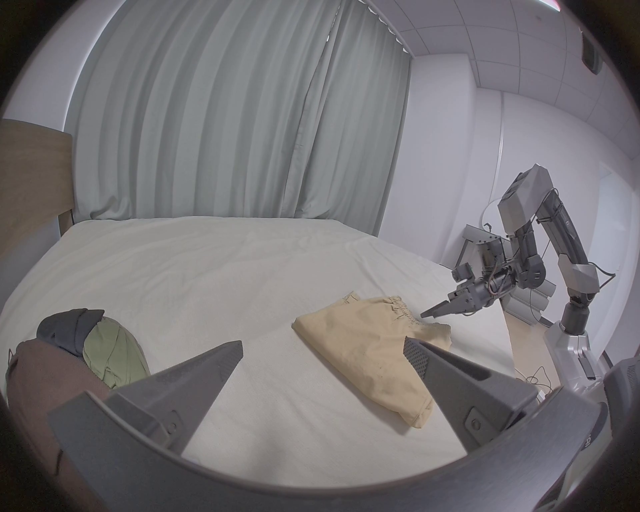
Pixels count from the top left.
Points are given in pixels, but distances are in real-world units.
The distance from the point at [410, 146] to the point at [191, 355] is two hundred forty-six centimetres.
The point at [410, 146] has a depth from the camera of one hundred seventy-one centimetres.
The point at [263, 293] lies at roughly thirty-nine centimetres from the camera.
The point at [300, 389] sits twenty centimetres from the camera.
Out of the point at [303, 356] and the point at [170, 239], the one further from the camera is the point at [170, 239].
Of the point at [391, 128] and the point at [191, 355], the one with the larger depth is the point at [391, 128].
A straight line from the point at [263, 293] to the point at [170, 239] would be forty-nine centimetres long.
